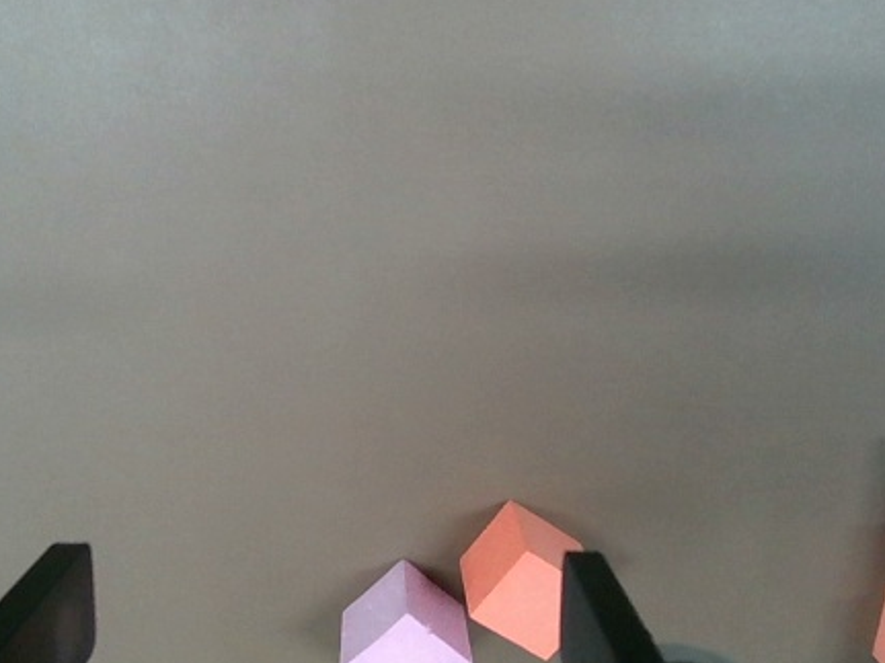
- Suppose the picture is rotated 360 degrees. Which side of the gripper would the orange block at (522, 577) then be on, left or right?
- right
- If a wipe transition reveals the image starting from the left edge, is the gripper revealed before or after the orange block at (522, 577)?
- before
